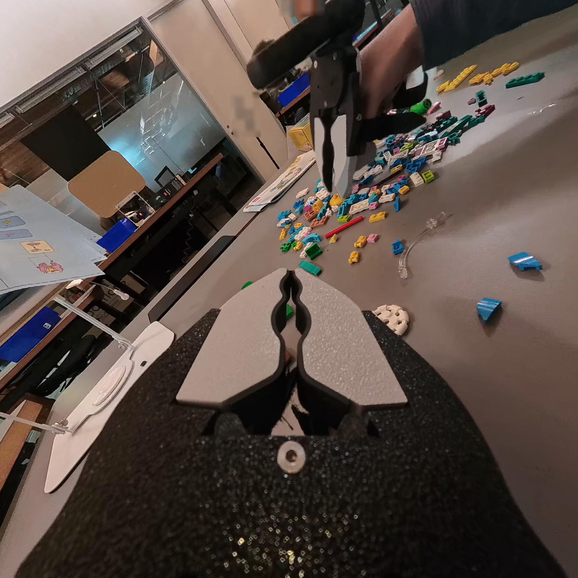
Comparing how far point <268, 240> and point <301, 424> are from the camera, the farther is point <268, 240>.
The Euclidean distance from point <268, 240> to point <282, 97> measures 268.9 centimeters.
Measured from the camera, the farther of point <248, 187> and point <282, 97> is point <248, 187>.
